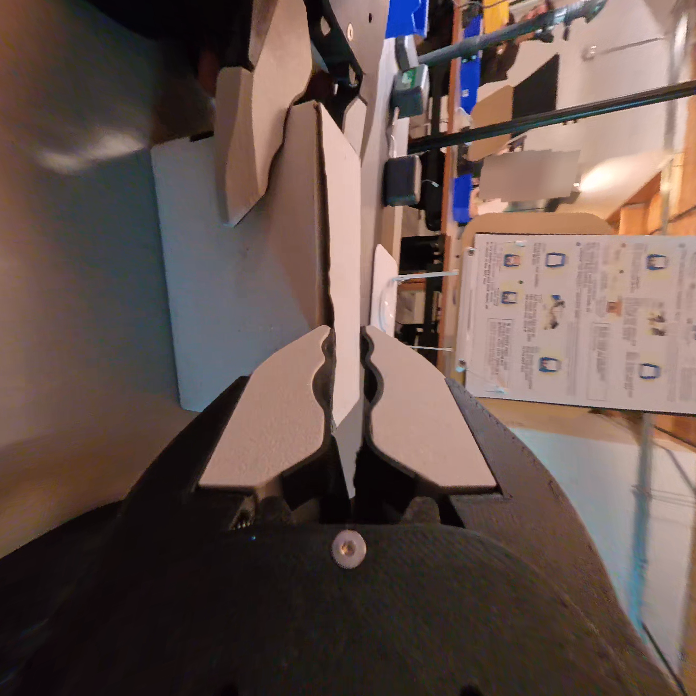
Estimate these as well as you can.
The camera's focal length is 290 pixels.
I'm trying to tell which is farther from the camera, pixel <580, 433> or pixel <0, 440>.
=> Pixel <580, 433>.
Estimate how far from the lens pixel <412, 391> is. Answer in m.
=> 0.089 m.
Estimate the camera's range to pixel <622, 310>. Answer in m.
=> 0.477 m.
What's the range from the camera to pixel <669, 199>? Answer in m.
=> 3.509 m.
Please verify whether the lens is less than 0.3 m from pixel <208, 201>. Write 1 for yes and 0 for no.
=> 1
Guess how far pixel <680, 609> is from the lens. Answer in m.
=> 3.326 m.
